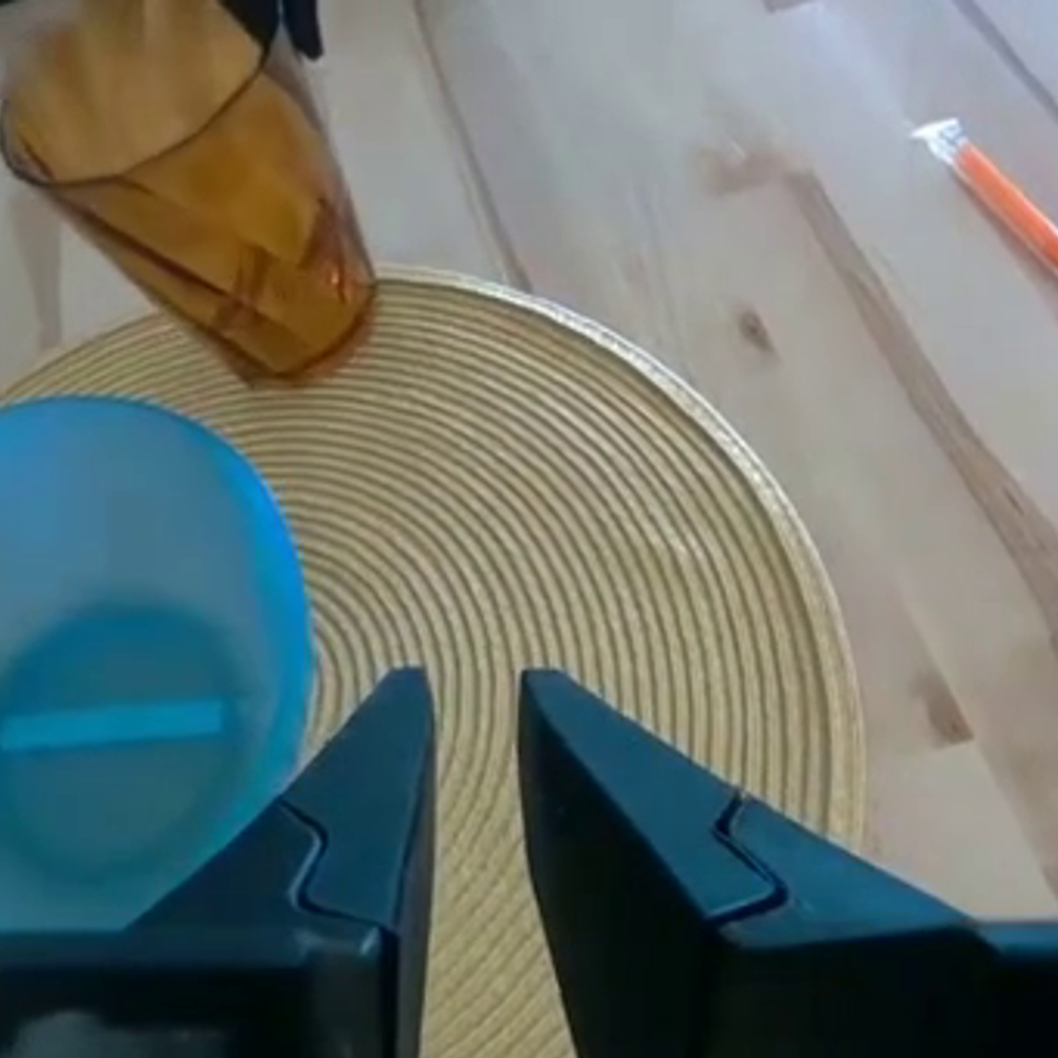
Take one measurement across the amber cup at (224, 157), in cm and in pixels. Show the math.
Real size: about 7.6 cm
Edge pixels: (124, 268), (299, 75)
Size in pixels = sqrt((299 - 124)^2 + (268 - 75)^2) = 261 px
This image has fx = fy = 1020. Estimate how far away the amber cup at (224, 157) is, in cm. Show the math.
Distance from the camera = focal length * real size / size in pixels = 1020 * 7.6 / 261 = 29.7 cm
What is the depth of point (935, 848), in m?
0.261
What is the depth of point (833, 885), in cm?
6.3
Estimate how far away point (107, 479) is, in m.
0.317
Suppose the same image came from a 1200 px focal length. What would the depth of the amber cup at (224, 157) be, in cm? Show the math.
Distance from the camera = focal length * real size / size in pixels = 1200 * 7.6 / 261 = 34.9 cm
